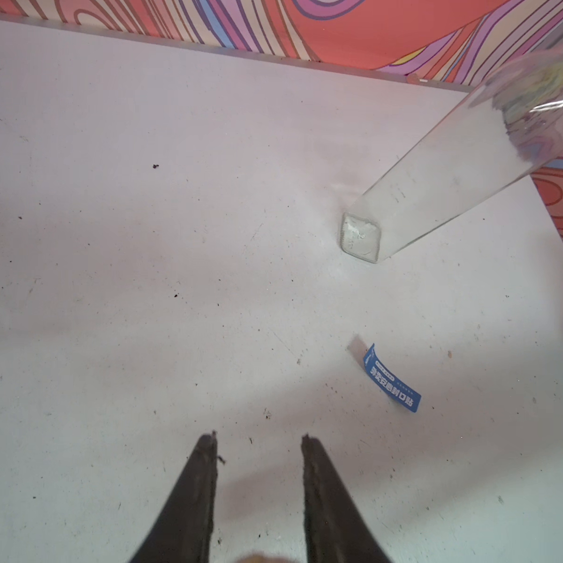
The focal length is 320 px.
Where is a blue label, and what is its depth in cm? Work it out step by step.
Pixel: (386, 380)
Edge pixels: (366, 354), (416, 409)
Span in pixels = √((416 − 366)² + (409 − 354)²) = 74 px
True span ≈ 6.9 cm
Depth = focal length × true span / span in pixels = 320 × 6.9 / 74 = 29.8 cm
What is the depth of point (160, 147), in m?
0.321
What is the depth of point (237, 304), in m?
0.295
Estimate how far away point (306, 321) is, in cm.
31.2
